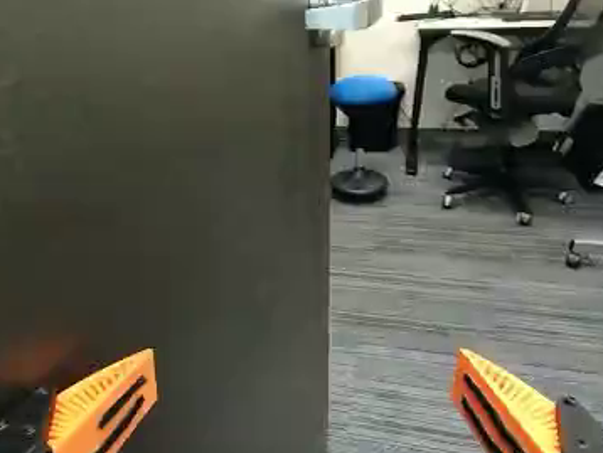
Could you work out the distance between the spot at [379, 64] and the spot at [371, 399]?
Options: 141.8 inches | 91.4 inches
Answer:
91.4 inches
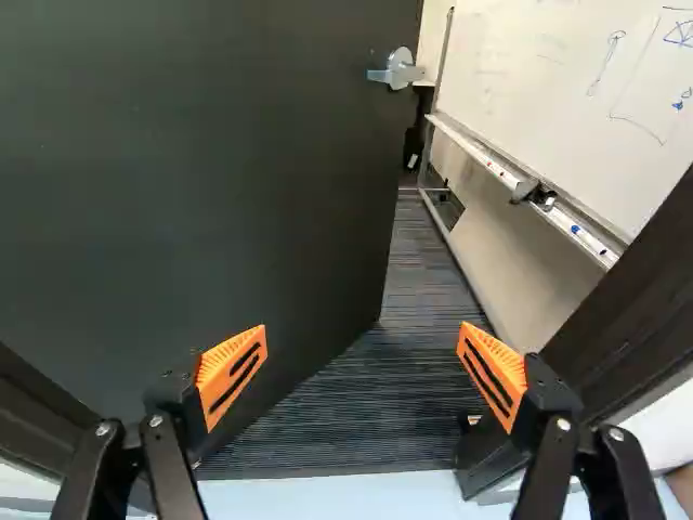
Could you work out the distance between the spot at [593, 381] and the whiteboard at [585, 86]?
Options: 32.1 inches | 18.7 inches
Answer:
32.1 inches
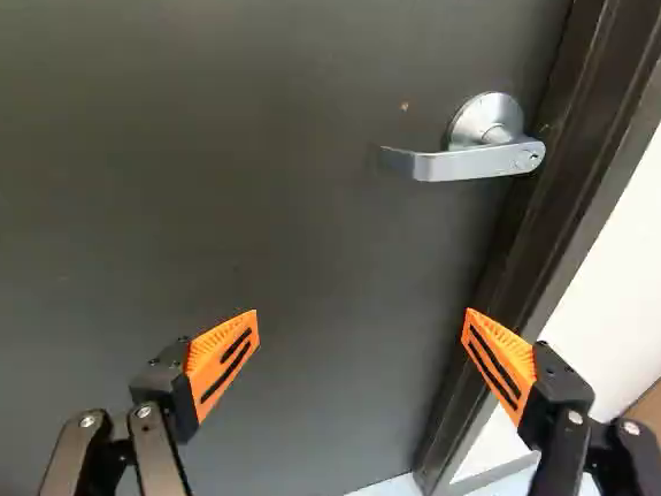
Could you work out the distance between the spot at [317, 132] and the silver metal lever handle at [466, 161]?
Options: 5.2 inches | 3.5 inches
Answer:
5.2 inches
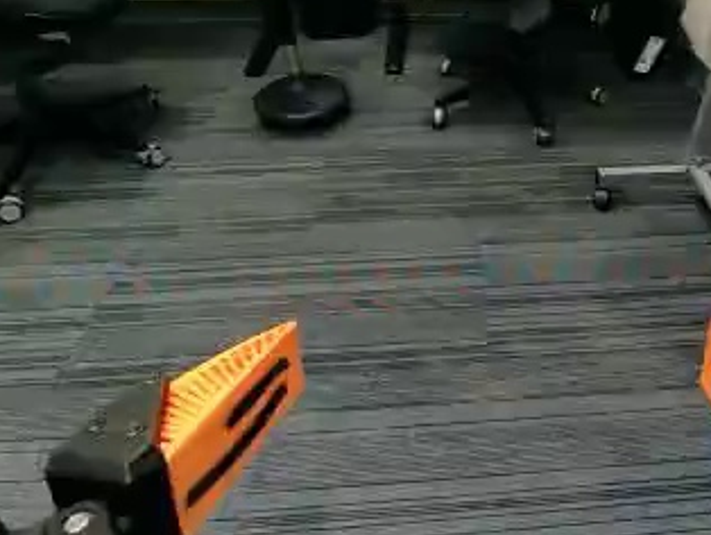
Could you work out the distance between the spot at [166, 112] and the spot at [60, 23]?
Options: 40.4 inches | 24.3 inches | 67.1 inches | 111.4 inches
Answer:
24.3 inches
